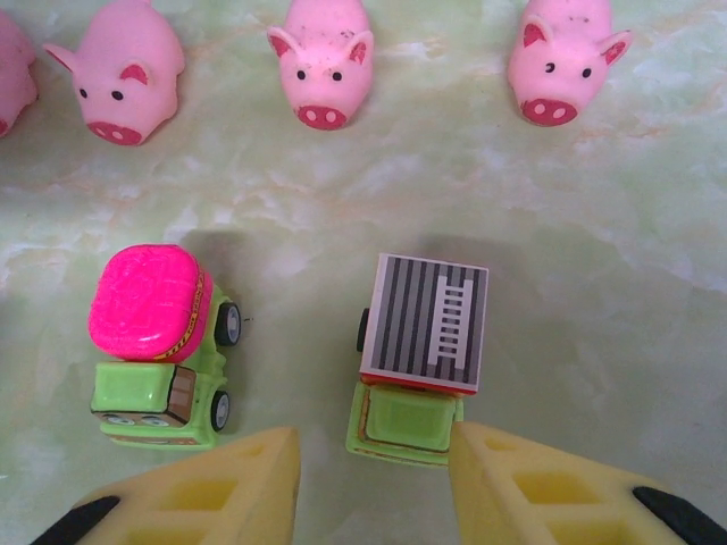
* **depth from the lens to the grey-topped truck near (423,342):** 0.097 m
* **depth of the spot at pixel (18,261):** 0.146 m
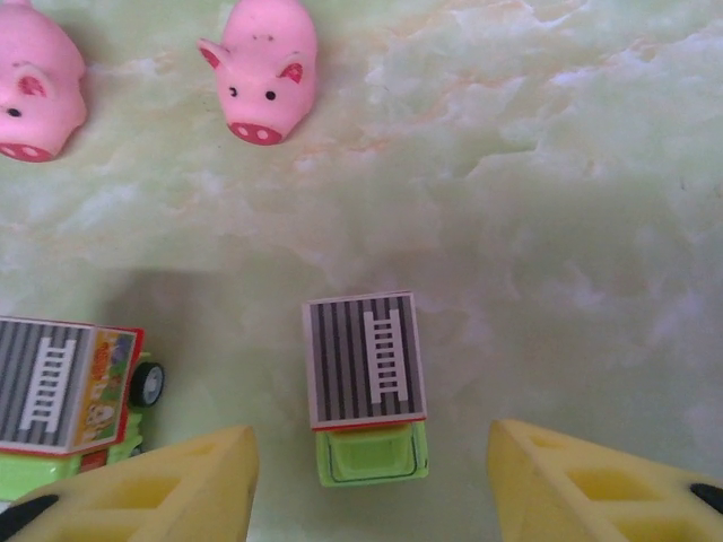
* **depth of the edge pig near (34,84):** 0.131 m
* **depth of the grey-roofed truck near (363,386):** 0.100 m
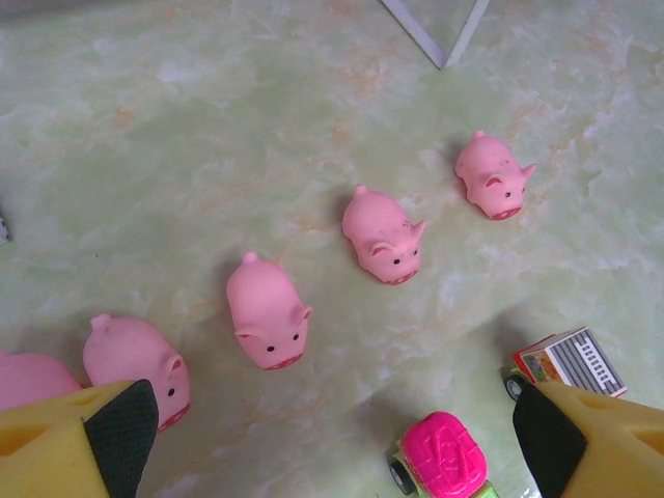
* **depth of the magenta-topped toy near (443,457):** 0.146 m
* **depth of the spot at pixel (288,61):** 0.262 m
